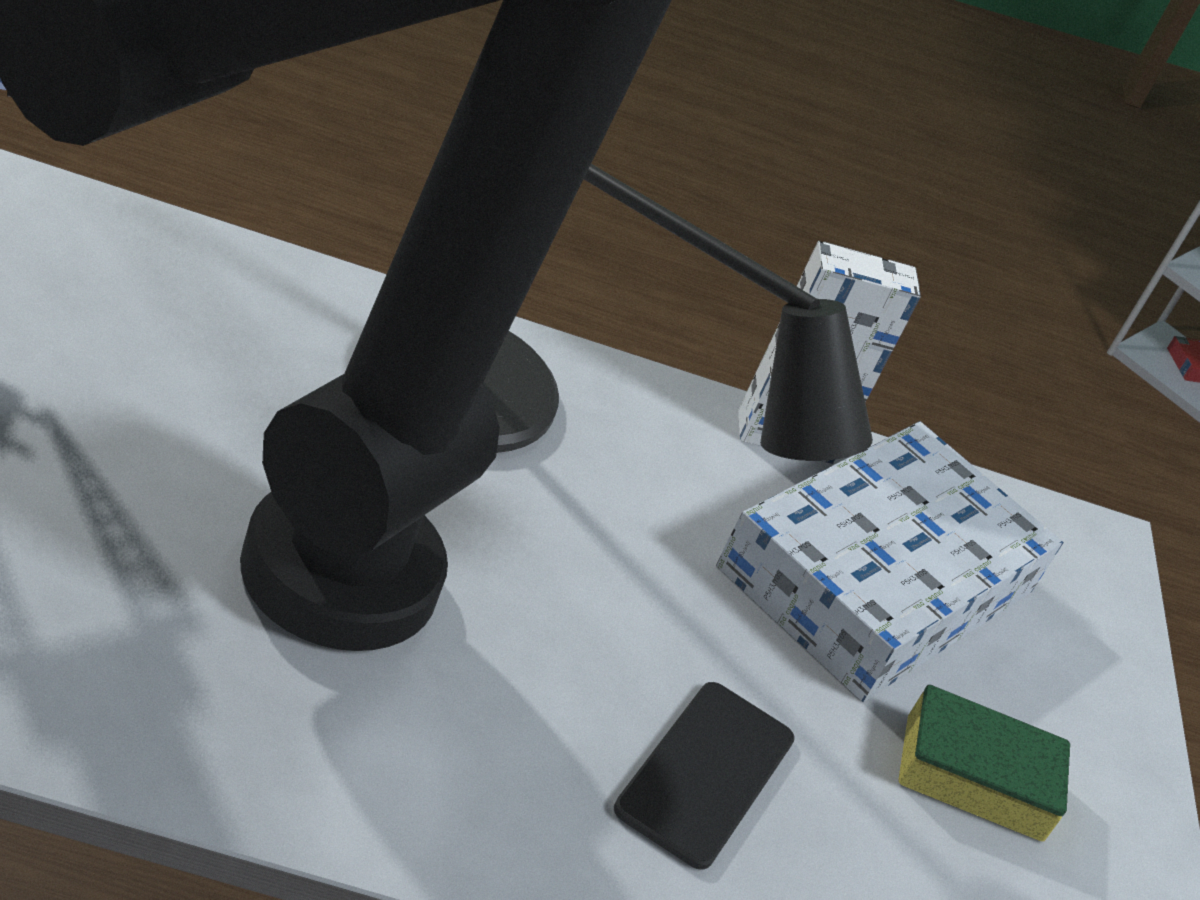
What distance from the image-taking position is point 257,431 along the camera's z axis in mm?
1425

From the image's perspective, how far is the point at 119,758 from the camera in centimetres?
117.9

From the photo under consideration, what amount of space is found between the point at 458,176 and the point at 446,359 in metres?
0.12

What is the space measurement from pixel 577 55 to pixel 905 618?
551mm

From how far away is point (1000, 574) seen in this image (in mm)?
1474

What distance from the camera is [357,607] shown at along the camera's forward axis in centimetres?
128.0

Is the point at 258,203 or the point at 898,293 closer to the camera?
the point at 898,293

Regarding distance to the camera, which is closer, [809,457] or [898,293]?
[809,457]

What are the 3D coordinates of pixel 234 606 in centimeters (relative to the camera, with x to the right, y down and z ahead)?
(-23.8, 10.2, 129.6)

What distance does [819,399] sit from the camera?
1.25m

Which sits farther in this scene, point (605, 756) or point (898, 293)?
point (898, 293)

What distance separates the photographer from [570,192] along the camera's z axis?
1.10 meters

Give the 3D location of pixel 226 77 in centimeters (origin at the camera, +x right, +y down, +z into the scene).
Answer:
(-21.2, -21.1, 113.1)

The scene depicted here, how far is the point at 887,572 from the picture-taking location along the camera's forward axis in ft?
4.71

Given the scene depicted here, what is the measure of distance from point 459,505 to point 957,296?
2.09 metres

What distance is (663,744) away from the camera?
1312 millimetres

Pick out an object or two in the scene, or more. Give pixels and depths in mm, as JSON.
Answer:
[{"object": "box", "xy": [887, 557], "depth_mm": 1448}]

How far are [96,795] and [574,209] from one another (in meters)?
2.15
